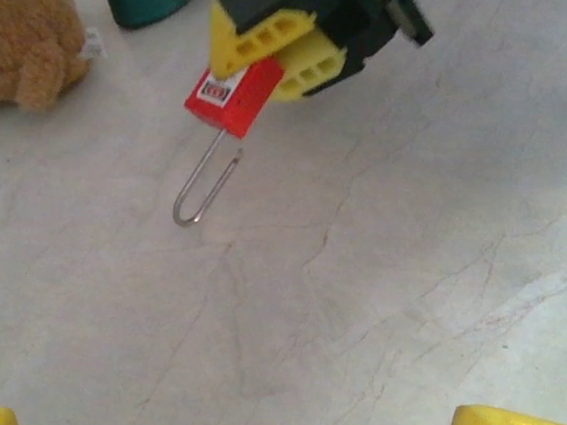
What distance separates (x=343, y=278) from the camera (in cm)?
26.9

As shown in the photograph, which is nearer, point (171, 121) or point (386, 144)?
point (386, 144)

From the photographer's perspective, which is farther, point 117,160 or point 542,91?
point 117,160

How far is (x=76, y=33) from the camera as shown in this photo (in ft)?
1.253

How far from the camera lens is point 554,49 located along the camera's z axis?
350 mm

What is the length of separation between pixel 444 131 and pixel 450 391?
0.158 meters

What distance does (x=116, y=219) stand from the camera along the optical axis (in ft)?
1.047

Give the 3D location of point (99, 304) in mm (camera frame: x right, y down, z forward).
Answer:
(-105, 52, 281)

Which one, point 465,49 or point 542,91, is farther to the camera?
point 465,49

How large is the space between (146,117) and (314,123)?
0.126m

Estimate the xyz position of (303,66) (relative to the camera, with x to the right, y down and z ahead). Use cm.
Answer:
(1.0, -7.8, 28.3)

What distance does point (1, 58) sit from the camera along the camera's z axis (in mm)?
354

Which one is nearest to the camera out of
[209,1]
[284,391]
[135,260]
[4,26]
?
[284,391]

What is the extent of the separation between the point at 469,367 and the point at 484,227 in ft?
0.255

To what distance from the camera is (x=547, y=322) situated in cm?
24.0

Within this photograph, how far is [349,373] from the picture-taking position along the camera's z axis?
23.7 centimetres

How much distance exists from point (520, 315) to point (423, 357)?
1.91 inches

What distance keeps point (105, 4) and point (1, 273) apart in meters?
0.304

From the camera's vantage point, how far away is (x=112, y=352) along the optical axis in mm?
261

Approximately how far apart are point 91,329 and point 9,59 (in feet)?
0.699

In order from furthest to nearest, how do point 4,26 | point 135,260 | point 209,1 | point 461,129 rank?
point 209,1 > point 4,26 > point 461,129 > point 135,260

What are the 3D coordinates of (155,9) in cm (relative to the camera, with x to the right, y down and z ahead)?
(-11.1, -17.5, 44.4)

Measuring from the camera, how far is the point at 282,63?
0.935ft
